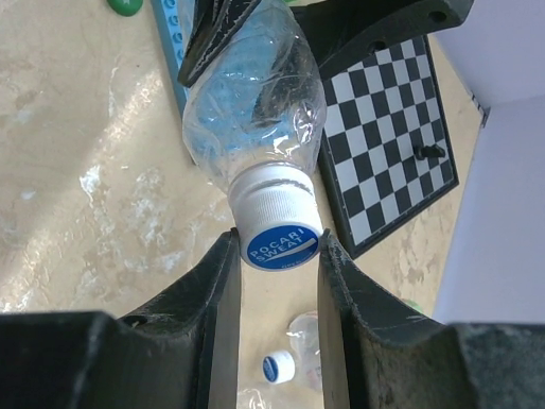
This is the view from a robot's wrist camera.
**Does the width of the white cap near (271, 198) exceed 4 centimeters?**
No.

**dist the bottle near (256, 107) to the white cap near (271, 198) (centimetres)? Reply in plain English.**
The segment joining the bottle near (256, 107) and the white cap near (271, 198) has a length of 4.1 centimeters.

